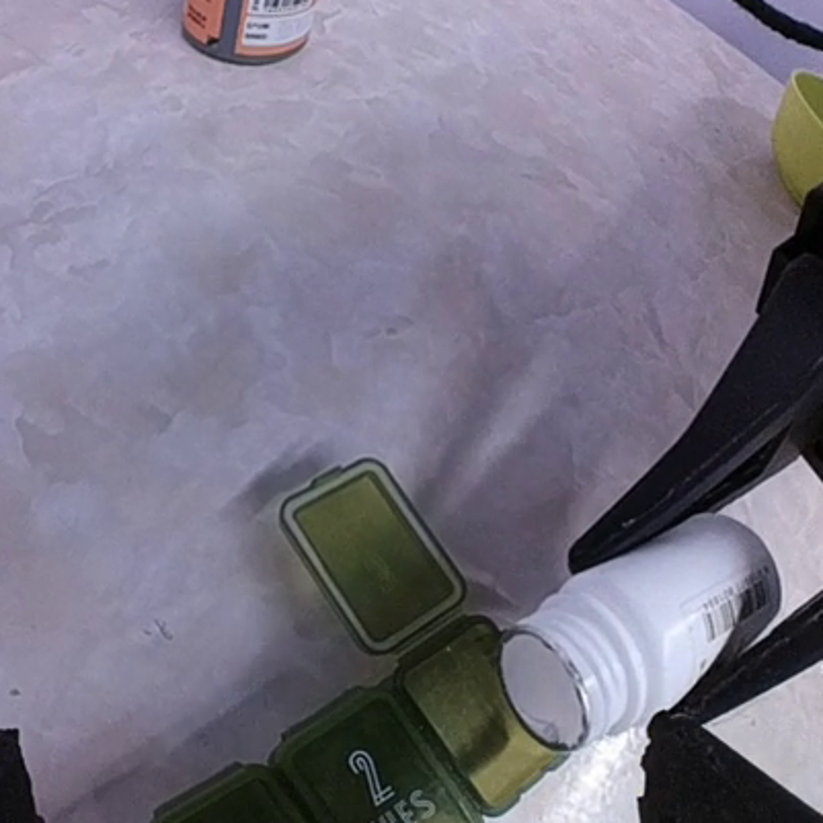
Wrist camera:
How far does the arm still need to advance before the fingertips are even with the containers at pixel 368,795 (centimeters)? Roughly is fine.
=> About 2 centimeters along the axis.
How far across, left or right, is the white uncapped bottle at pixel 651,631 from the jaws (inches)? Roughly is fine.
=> 2 inches to the right.
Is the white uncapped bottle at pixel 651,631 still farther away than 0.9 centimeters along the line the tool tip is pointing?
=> Yes.
